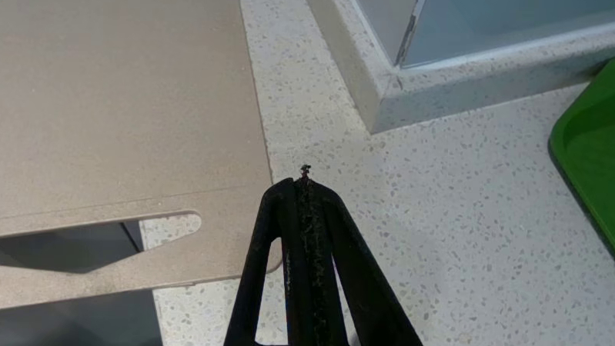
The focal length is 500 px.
camera to the spot at pixel (104, 259) distance pls
Answer:
30.5cm
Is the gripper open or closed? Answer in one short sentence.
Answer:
The gripper is closed.
How far from the cutting board at (81, 96) is the spot at pixel (104, 259)?
Answer:
12.6cm
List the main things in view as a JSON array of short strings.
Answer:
["black gripper", "tan board with a slot", "speckled white countertop", "raised speckled ledge", "green plastic object"]
What depth would a depth sensor at the camera report for the spot at pixel (228, 196)?
Answer:
32.2cm
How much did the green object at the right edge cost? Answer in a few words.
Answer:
Can't tell from the photo.
Tell me the distance between the camera and the spot at pixel (569, 15).
Answer:
33.9cm
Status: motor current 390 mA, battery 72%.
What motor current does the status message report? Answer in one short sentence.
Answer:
The reported motor current is 390 mA.
